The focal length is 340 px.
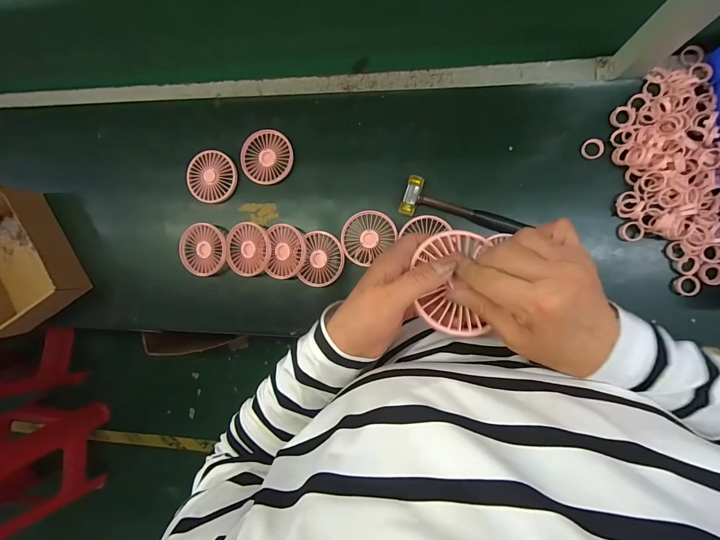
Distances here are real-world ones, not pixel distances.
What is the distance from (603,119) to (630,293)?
0.845 ft

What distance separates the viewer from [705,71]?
0.460 meters

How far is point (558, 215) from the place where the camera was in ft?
1.637

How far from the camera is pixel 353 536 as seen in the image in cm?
16.3

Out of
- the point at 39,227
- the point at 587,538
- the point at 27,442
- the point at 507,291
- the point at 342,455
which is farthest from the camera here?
the point at 27,442

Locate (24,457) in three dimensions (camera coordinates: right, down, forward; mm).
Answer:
(-1086, 608, 1089)

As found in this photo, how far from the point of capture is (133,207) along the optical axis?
626mm

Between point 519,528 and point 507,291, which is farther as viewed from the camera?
point 507,291

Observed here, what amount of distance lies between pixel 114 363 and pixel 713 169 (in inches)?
70.97

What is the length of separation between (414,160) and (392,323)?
0.361 metres

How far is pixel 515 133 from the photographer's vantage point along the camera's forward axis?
20.10 inches

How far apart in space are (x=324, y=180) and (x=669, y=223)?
0.501 metres

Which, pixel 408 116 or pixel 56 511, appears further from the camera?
pixel 56 511

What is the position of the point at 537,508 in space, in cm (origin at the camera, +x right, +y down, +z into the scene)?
(8.5, 11.4, 16.0)

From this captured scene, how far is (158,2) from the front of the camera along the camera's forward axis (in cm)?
70.3

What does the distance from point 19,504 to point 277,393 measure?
145.2 cm

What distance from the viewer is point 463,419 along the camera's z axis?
0.201m

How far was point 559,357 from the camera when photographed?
226 mm

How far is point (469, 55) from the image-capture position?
58.0cm

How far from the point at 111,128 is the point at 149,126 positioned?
72 millimetres

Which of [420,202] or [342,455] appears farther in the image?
[420,202]

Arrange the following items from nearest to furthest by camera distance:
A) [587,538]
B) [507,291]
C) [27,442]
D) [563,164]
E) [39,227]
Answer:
[587,538] < [507,291] < [563,164] < [39,227] < [27,442]

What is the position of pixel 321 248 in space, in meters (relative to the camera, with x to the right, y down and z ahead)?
(-0.063, -0.035, 0.554)
